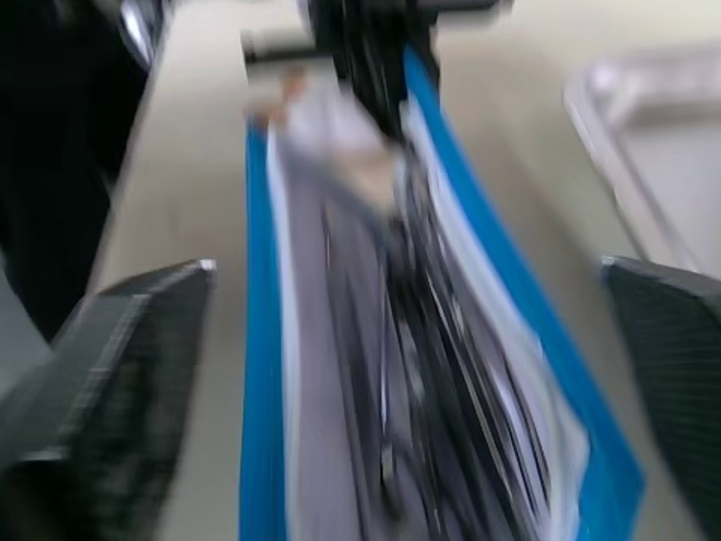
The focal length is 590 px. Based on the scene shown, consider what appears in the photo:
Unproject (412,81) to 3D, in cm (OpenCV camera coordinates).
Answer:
(1.9, -6.8, 21.2)

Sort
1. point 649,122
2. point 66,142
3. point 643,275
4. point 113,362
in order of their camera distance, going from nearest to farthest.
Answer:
point 113,362 → point 643,275 → point 649,122 → point 66,142

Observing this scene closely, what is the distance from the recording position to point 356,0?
0.224 meters

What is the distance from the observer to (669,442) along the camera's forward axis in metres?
0.081

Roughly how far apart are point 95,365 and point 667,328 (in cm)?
7.1

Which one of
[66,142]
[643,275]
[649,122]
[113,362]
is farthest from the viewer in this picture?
[66,142]

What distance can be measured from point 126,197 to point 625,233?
24.4cm

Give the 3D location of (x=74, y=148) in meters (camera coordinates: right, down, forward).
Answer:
(-0.411, -0.175, 0.832)

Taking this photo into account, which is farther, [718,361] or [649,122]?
[649,122]

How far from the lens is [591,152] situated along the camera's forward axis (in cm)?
26.6

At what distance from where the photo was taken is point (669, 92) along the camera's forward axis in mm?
292

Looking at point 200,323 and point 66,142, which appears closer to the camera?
point 200,323

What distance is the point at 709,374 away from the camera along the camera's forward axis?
0.072 meters

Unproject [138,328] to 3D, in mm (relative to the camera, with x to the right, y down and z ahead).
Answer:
(-26, 7, 68)

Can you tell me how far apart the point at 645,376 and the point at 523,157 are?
21.9 cm

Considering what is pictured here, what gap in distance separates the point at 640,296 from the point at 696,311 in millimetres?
14

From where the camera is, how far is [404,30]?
22.9cm

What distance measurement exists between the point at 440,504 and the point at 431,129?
0.352 ft

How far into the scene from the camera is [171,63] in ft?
1.476

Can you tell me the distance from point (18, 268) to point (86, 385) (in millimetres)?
936

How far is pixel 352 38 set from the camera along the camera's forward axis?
23.1 centimetres

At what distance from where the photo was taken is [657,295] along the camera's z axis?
83mm
